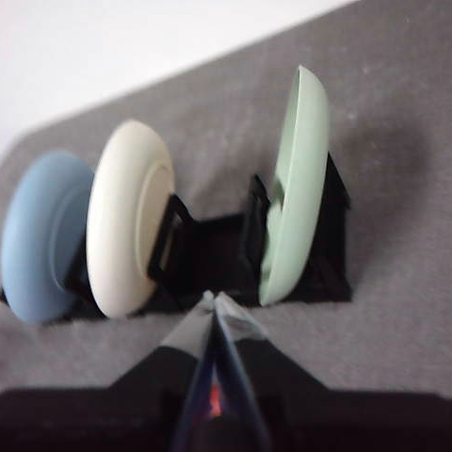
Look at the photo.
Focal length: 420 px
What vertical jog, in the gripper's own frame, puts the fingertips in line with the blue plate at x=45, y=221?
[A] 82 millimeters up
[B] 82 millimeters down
[B] 82 millimeters down
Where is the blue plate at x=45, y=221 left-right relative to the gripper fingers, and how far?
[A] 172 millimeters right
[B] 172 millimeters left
[B] 172 millimeters left
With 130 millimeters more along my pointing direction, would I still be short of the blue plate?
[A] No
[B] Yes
[B] Yes
